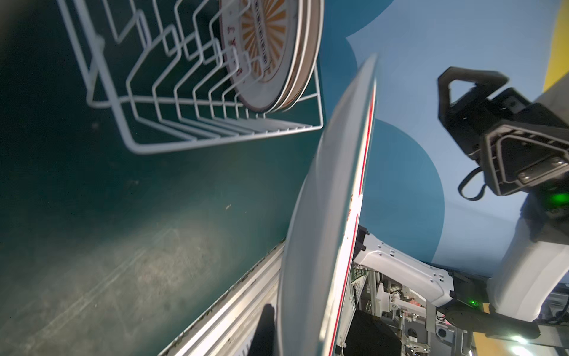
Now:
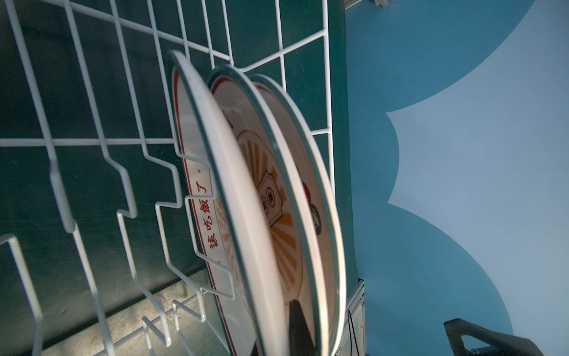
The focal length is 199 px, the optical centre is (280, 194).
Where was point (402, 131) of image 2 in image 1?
[359, 48]
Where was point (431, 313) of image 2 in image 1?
[391, 193]
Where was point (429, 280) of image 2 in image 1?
[387, 167]
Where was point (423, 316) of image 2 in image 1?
[386, 198]
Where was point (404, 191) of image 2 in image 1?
hidden
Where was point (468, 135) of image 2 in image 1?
[403, 42]
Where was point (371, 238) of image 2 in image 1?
hidden
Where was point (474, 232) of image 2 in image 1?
[413, 117]
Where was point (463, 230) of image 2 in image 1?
[405, 118]
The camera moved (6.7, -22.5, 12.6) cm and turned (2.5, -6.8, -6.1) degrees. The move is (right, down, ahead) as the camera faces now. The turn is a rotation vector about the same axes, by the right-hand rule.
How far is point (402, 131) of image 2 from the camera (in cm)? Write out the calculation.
Same point in image 1: (359, 48)
Lens distortion: small, but non-square pixels can throw off triangulation
Depth ≈ 47.4 cm
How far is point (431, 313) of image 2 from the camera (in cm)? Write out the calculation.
Same point in image 1: (391, 193)
Lens distortion: small, but non-square pixels can throw off triangulation
Depth ≈ 53.7 cm
